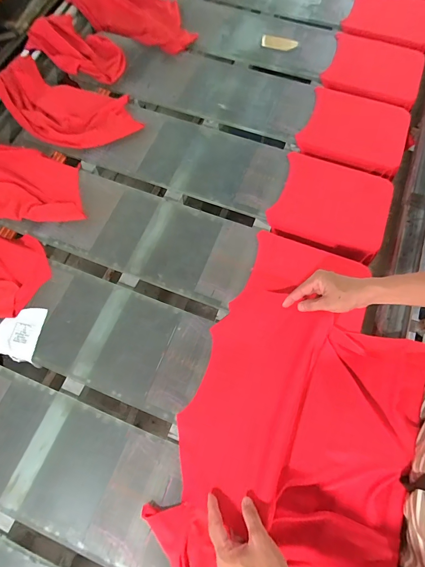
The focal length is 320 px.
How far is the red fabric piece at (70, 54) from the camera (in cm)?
87.6
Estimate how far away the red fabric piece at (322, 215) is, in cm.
72.6
